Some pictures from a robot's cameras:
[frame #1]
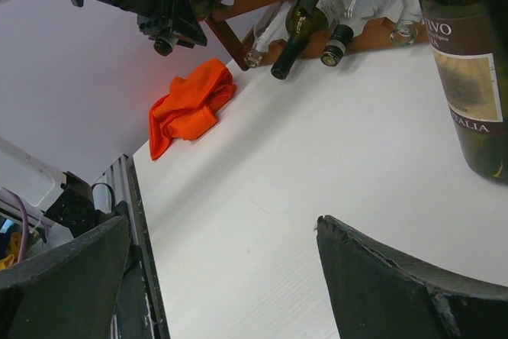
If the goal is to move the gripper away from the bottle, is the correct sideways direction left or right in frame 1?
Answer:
left
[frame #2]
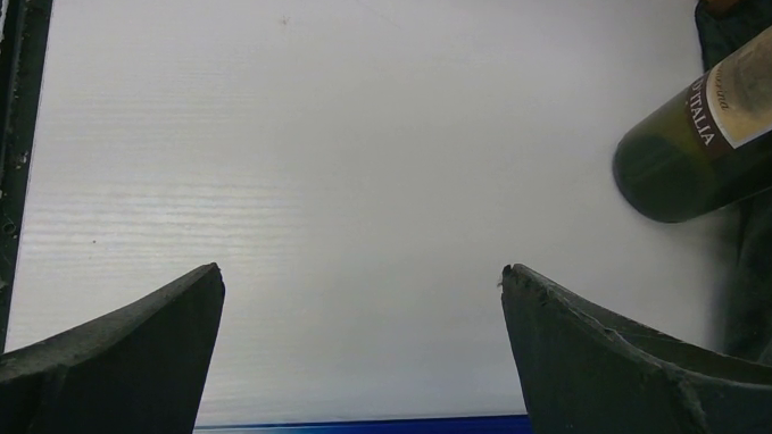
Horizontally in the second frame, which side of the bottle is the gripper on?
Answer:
left
